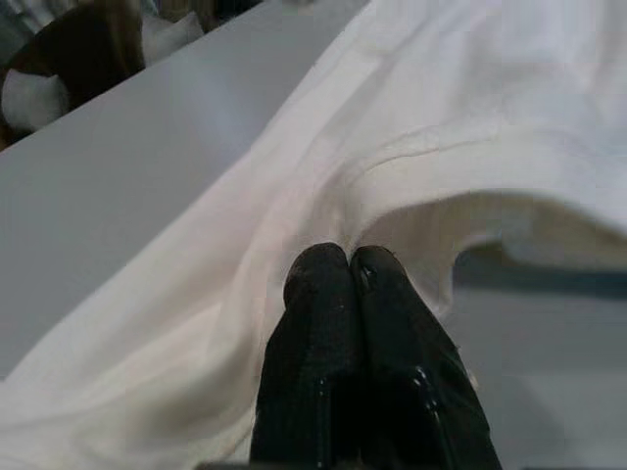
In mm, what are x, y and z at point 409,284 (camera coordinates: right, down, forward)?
(19, 9, 76)

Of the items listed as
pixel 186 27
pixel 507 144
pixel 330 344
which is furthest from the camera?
pixel 186 27

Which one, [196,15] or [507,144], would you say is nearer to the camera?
[507,144]

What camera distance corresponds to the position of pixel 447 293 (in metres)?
0.110

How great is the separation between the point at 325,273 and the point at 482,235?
43 millimetres

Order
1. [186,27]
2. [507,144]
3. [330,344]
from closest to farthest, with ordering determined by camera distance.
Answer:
1. [330,344]
2. [507,144]
3. [186,27]

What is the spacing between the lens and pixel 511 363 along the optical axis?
105mm

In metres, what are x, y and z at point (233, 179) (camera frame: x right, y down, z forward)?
(-0.038, -0.027, 0.185)

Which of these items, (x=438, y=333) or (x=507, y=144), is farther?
(x=507, y=144)

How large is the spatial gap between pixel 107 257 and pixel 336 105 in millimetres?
159

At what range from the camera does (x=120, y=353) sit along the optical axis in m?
0.145

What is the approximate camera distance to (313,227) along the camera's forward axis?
113 millimetres

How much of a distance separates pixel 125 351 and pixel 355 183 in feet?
0.351

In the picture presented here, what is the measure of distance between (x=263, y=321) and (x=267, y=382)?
0.052 m

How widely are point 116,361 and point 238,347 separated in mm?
61

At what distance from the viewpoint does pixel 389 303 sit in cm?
7.0

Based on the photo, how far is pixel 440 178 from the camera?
0.295 ft

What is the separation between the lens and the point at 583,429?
9.1cm

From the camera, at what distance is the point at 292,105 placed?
226 millimetres

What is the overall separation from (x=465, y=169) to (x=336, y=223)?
1.39 inches

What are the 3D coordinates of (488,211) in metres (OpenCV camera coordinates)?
(0.040, -0.006, 0.090)

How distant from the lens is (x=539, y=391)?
0.099 m
